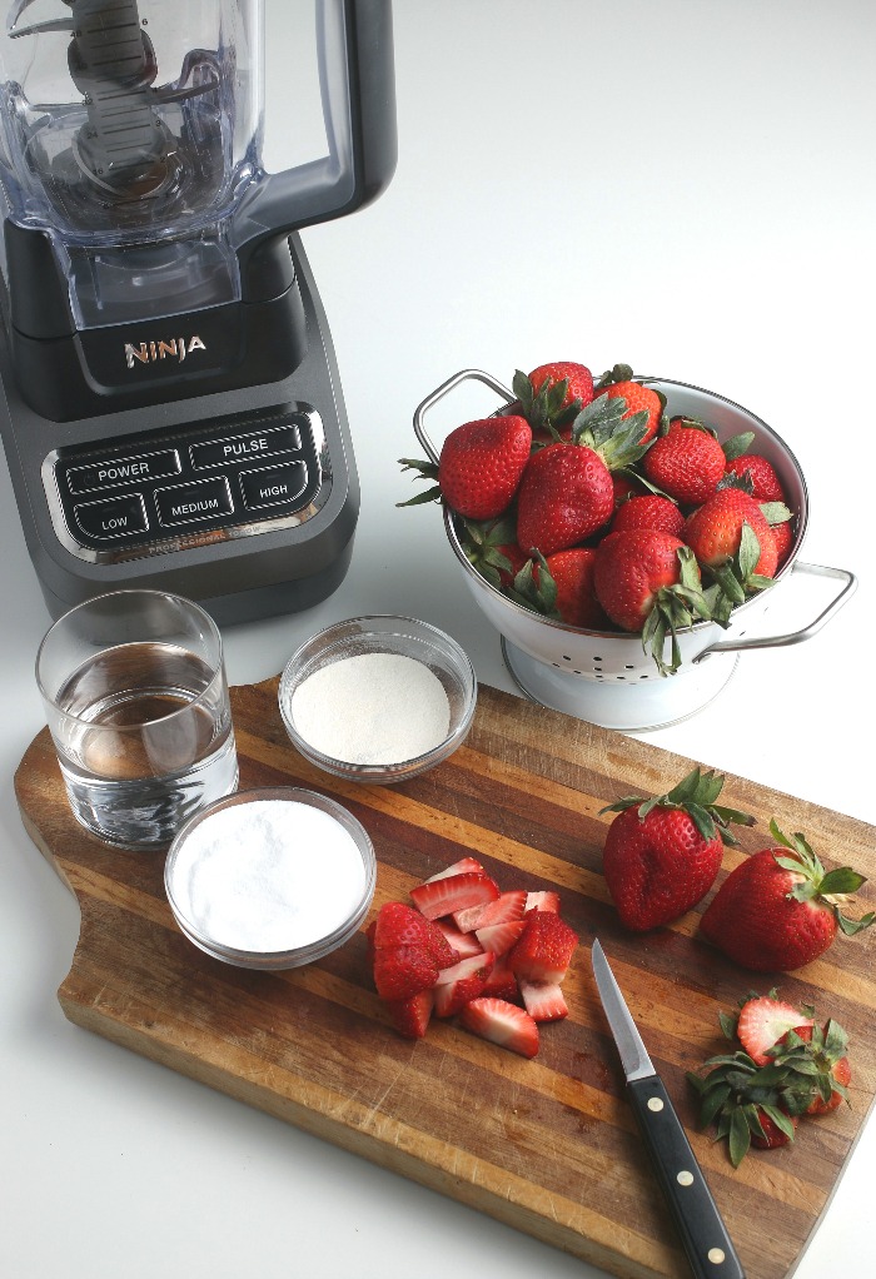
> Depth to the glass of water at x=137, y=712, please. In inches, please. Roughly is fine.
Looks like 43 inches.
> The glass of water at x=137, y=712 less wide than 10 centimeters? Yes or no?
yes
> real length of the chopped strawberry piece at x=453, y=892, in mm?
It comes to about 38 millimeters.
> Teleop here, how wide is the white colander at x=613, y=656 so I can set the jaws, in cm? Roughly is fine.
About 20 centimeters across.
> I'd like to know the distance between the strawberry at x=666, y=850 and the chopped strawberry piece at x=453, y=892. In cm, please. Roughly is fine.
I'd say 10 centimeters.
